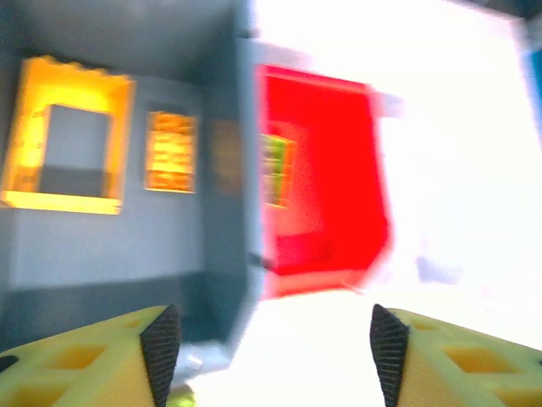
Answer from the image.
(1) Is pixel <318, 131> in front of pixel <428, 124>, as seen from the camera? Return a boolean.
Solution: True
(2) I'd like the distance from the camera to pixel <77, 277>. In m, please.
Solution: 0.236
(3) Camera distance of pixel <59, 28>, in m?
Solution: 0.212
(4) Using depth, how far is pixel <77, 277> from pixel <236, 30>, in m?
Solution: 0.204
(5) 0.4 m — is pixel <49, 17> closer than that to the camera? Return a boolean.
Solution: True
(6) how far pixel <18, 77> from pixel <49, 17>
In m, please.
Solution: 0.048
